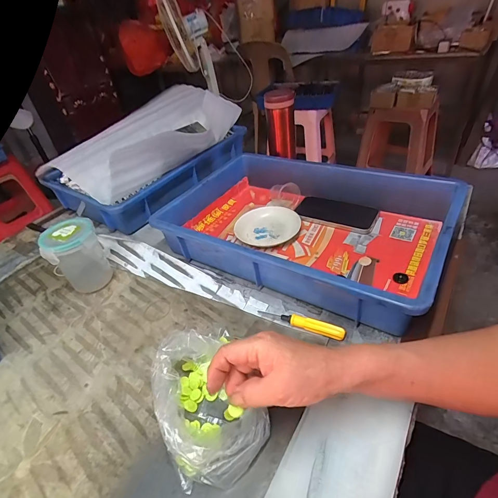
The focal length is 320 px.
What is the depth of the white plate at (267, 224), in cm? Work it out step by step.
Edges: (233, 232), (301, 220)
Real size parallel to the image plane ≈ 13.0 cm
Apparent size = √((301 - 233)² + (232 - 220)²) = 69 px
Depth = focal length × real size / apparent size = 320 × 13.0 / 69 = 60.3 cm
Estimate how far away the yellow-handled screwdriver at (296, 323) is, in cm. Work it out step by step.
Edges: (258, 310), (345, 338)
Real size parallel to the image plane ≈ 12.1 cm
Apparent size = √((345 - 258)² + (338 - 310)²) = 91 px
Depth = focal length × real size / apparent size = 320 × 12.1 / 91 = 42.5 cm
